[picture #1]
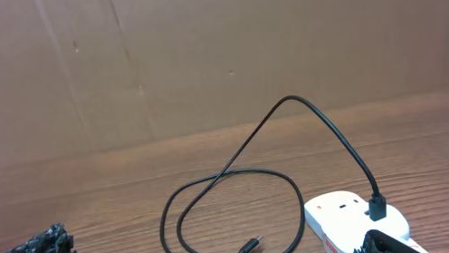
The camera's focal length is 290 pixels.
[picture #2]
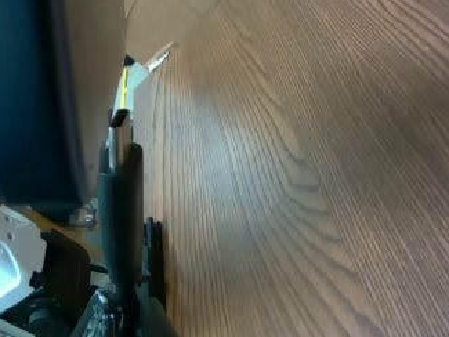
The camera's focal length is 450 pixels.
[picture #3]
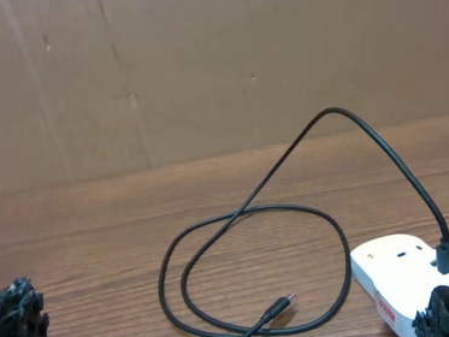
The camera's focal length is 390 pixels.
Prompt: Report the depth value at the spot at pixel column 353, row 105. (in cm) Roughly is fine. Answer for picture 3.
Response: 60

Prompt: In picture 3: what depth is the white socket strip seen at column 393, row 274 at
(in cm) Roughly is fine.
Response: 27

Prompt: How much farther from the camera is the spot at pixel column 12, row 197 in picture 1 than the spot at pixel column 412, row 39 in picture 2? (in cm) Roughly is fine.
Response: 10

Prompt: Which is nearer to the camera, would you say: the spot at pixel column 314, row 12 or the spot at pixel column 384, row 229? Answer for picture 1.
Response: spot at pixel column 384, row 229

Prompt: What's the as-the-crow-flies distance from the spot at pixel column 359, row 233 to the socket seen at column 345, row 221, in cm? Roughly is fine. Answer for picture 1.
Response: 2

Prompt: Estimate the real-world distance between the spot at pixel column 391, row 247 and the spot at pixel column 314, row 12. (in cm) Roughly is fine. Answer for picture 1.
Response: 54

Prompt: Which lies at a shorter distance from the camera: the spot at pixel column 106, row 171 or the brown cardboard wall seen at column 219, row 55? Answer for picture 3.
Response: brown cardboard wall seen at column 219, row 55

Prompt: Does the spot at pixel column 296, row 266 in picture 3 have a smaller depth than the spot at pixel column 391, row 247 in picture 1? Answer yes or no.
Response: no

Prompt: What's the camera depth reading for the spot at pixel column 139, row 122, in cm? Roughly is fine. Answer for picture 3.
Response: 63

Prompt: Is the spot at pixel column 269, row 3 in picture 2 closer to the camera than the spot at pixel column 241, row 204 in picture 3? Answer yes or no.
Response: no

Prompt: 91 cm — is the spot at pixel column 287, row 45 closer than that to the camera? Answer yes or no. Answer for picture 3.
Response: yes

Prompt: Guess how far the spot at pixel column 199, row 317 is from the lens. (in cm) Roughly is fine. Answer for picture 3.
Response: 34

